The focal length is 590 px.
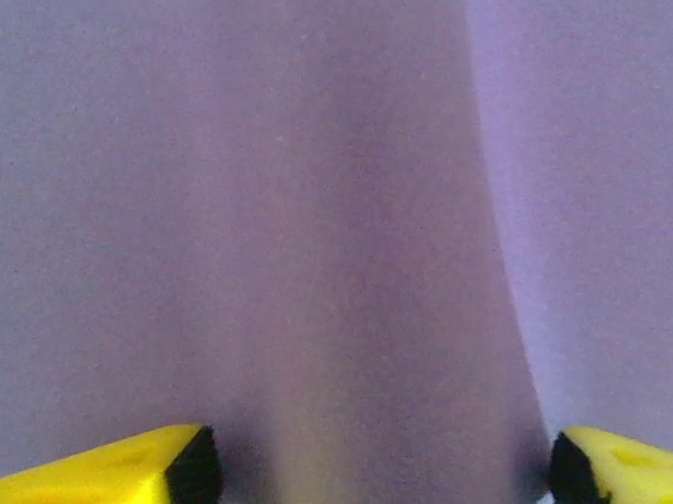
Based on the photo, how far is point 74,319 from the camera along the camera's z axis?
0.097 metres

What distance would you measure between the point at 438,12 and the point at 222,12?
1.32 inches

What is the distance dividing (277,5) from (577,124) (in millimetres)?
50

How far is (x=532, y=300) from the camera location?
0.092m

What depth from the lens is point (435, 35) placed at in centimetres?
8.9

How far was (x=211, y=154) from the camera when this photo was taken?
93mm

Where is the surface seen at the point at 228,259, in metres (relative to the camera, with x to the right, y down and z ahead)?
(-0.017, 0.001, 0.093)

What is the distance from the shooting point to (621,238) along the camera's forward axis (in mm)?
92

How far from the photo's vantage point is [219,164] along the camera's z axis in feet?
0.306

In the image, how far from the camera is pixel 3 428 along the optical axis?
0.098m

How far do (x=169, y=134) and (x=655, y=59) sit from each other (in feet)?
0.255

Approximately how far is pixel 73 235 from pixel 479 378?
67mm

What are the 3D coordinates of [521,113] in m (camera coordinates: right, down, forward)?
(0.029, -0.022, 0.091)

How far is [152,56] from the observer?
9.3 cm

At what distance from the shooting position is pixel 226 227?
0.093 m

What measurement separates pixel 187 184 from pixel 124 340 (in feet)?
0.088

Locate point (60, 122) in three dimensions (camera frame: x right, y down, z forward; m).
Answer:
(-0.043, -0.020, 0.095)

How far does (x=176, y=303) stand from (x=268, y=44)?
0.043 m
